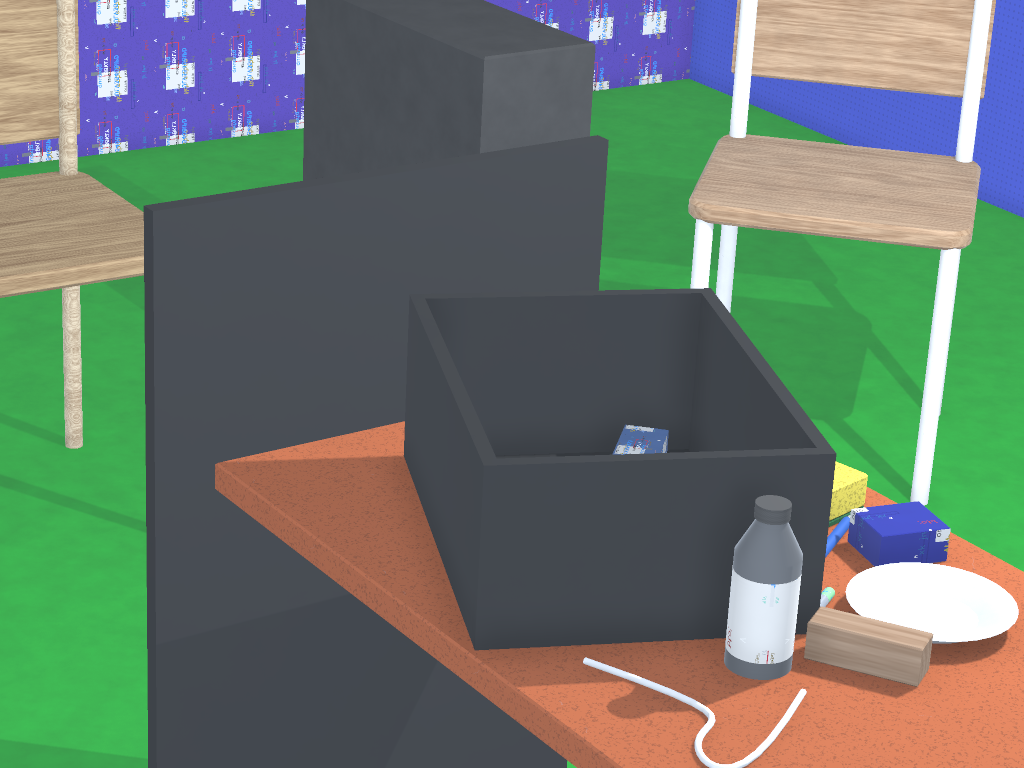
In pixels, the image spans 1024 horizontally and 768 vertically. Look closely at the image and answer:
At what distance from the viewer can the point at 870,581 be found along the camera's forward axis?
2.178 m

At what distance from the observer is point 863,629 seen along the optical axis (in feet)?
6.710

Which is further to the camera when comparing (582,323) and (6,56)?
(6,56)

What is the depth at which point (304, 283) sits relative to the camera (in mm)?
2501

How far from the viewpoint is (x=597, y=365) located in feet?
7.884

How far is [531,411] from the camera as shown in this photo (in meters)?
2.409

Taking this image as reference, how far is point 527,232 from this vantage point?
264.7cm

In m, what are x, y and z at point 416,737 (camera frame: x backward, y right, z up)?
(-2.808, -0.110, -0.405)

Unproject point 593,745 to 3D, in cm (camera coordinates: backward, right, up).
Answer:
(-192.0, 6.4, -28.3)

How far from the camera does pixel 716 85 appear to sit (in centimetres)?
615.5

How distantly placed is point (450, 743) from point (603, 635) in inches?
31.94

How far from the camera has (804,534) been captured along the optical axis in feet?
6.795

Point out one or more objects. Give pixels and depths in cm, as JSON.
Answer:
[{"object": "bottle", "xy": [764, 594], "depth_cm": 200.1}, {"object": "box", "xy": [898, 534], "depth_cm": 222.5}]

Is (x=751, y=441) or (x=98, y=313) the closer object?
(x=751, y=441)

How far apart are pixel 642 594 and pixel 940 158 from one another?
2.184 metres

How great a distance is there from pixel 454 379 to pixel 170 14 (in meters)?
3.400

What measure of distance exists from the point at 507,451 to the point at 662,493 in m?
0.412

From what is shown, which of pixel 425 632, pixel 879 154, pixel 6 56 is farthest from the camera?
pixel 879 154
